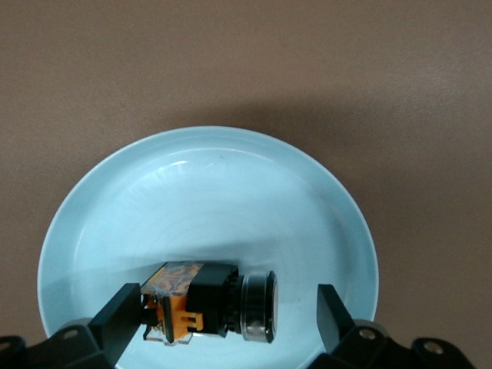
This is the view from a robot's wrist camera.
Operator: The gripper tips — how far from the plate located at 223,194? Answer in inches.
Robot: 2.3 in
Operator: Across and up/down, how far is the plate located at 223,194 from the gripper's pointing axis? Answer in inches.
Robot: left 0.1 in, then up 2.3 in
